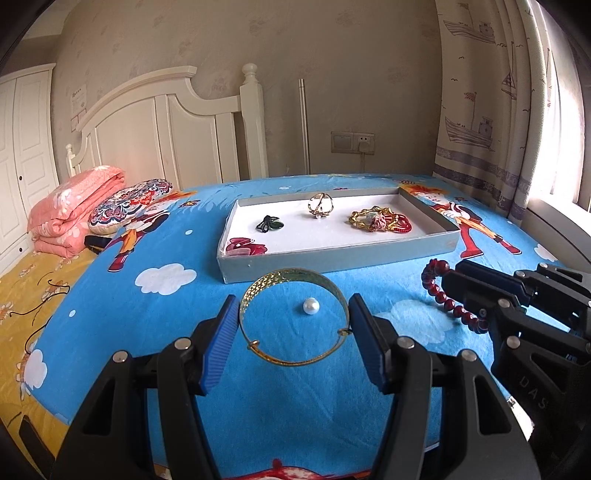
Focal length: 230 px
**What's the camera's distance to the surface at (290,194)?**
36.8 centimetres

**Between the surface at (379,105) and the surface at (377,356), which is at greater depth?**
the surface at (379,105)

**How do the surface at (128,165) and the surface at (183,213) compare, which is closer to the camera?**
the surface at (183,213)

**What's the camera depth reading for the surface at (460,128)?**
47.4 centimetres

